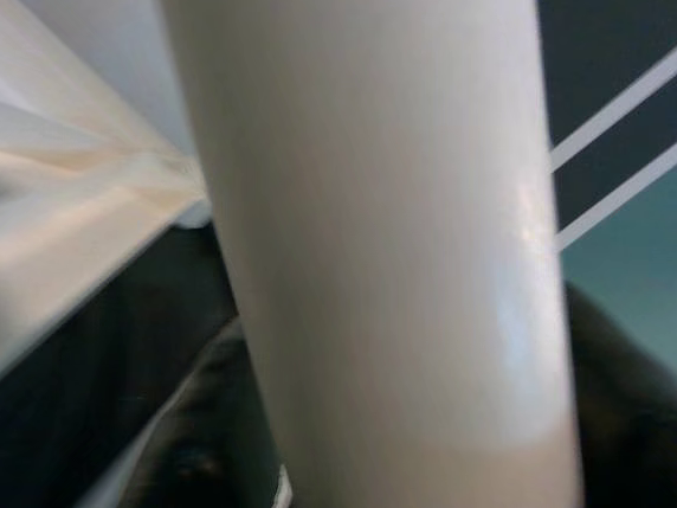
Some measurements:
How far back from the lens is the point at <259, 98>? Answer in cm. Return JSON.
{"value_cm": 5.6}
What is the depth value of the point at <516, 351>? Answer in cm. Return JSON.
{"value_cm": 5.4}
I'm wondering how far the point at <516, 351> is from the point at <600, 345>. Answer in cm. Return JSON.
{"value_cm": 1.5}
